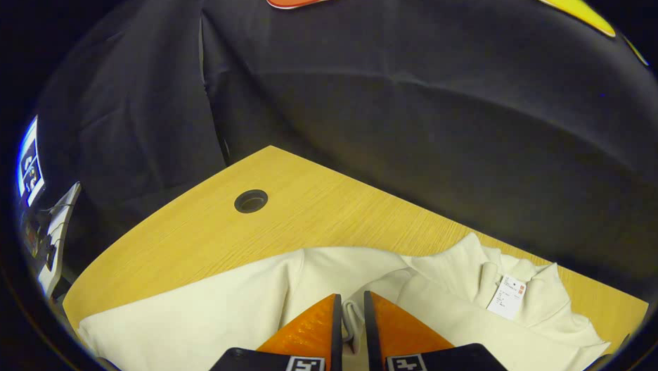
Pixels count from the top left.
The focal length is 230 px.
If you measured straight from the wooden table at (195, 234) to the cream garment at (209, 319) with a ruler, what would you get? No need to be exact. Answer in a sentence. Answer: The distance of the wooden table at (195, 234) from the cream garment at (209, 319) is about 6 inches.
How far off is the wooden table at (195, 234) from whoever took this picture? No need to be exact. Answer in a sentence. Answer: In this image, the depth of the wooden table at (195, 234) is roughly 10 inches.
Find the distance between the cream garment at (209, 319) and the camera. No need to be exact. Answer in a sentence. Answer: From where the picture was taken, the cream garment at (209, 319) is about 6 inches away.
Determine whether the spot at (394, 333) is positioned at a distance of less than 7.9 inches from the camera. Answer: yes
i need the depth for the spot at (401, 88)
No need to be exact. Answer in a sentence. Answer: The photo places the spot at (401, 88) at a depth of 10 inches.
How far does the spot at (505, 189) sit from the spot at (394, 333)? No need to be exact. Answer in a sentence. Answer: The direct distance between the spot at (394, 333) and the spot at (505, 189) works out to 9 inches.
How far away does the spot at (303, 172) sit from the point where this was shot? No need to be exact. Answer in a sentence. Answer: From the viewpoint of this photo, the spot at (303, 172) is 15 inches away.
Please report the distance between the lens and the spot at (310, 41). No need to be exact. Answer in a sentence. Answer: From the viewpoint of this photo, the spot at (310, 41) is 11 inches away.
